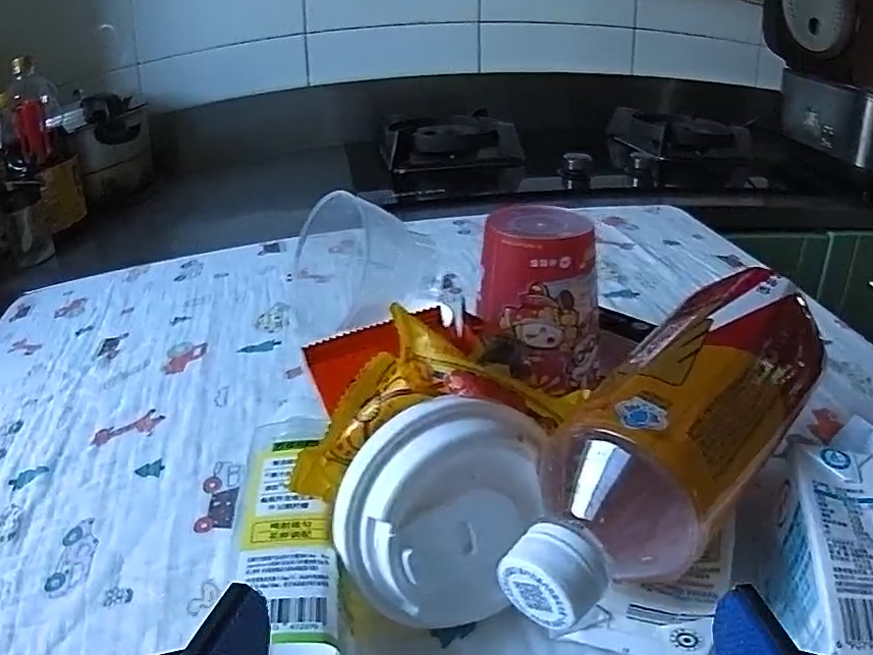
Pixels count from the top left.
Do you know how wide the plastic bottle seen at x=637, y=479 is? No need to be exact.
Around 6 cm.
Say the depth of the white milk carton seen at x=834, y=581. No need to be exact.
Around 18 cm.
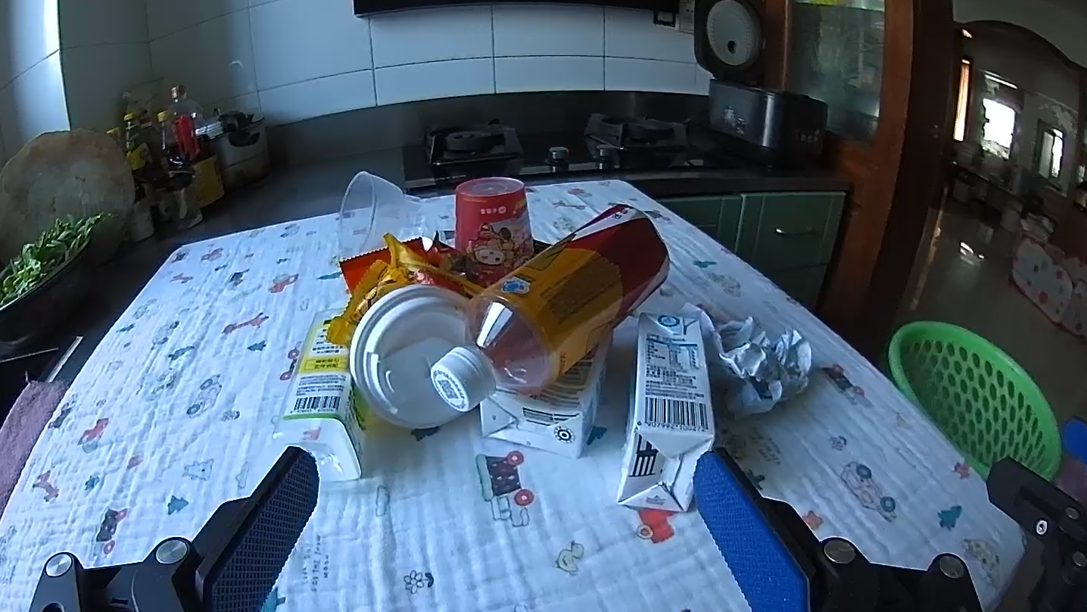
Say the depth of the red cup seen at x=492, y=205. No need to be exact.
Around 35 cm.
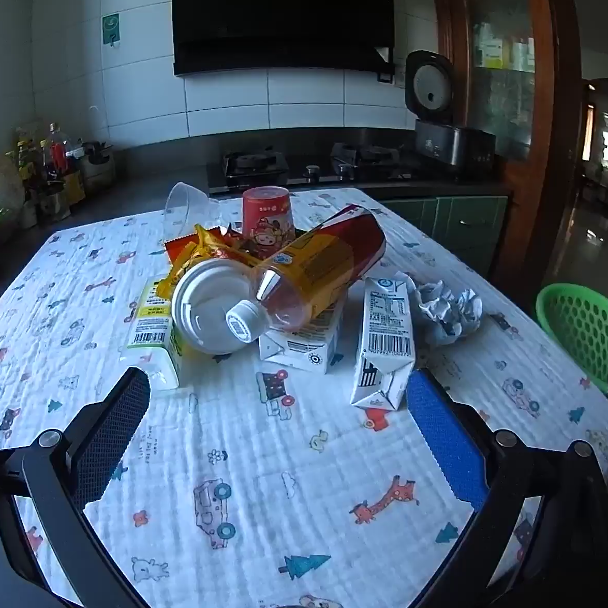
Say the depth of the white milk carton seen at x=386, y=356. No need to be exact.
Around 21 cm.
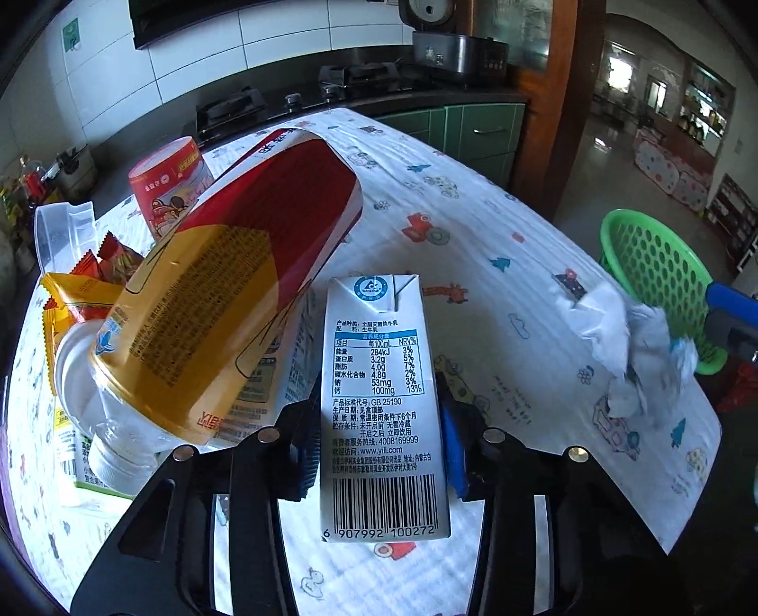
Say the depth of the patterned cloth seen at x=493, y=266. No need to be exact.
Around 22 cm.
